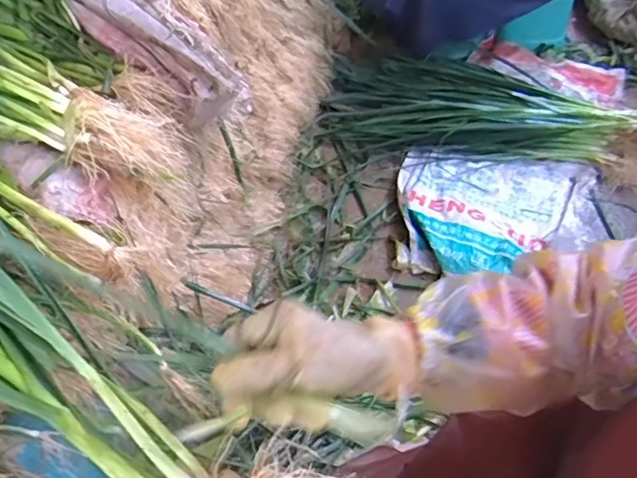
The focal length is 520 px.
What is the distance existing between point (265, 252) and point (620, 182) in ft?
2.771

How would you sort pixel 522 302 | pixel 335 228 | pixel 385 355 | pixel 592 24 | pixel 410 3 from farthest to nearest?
pixel 592 24 > pixel 410 3 > pixel 335 228 > pixel 522 302 > pixel 385 355

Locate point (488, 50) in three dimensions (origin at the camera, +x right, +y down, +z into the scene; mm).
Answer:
(481, -535, 1488)

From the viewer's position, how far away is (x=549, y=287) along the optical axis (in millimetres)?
419

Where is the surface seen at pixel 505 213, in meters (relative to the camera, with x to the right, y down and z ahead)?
(0.423, -0.058, 1.191)

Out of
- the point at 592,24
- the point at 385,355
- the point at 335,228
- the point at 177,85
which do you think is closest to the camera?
the point at 385,355

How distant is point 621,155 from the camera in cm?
124.3

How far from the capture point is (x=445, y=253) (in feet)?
3.586

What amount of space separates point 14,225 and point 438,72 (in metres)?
1.153

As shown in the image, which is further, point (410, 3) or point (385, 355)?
point (410, 3)

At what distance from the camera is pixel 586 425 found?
45.5 centimetres

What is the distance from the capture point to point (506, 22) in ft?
4.812

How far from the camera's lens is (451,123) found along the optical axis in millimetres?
1274

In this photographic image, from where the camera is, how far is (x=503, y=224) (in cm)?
116.2

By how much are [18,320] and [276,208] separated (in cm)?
75.6

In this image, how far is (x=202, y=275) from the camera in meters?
0.918

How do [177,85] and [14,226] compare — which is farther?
[177,85]

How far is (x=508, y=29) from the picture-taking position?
1496 millimetres

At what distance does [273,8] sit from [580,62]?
93.6 cm

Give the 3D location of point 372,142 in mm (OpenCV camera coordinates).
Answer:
(135, -243, 1317)

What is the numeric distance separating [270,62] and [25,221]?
2.469 feet

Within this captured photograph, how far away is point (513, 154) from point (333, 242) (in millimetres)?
503

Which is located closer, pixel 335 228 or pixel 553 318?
pixel 553 318
